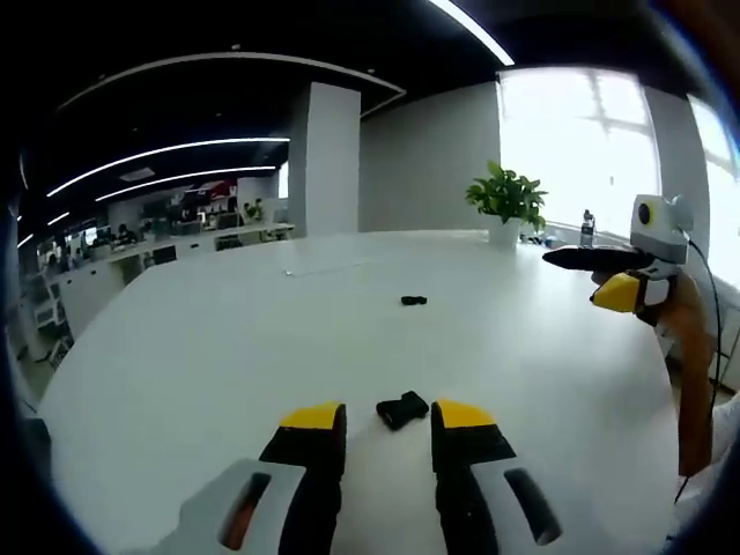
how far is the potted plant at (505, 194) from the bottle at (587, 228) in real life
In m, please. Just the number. 0.6
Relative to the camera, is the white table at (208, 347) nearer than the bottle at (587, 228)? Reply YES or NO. YES
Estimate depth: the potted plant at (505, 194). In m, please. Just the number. 0.9
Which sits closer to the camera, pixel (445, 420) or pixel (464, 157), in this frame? pixel (445, 420)
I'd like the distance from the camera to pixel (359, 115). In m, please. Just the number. 2.6
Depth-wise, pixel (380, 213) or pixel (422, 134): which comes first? pixel (422, 134)
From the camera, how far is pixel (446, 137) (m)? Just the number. 2.4
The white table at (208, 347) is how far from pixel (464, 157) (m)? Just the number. 2.9
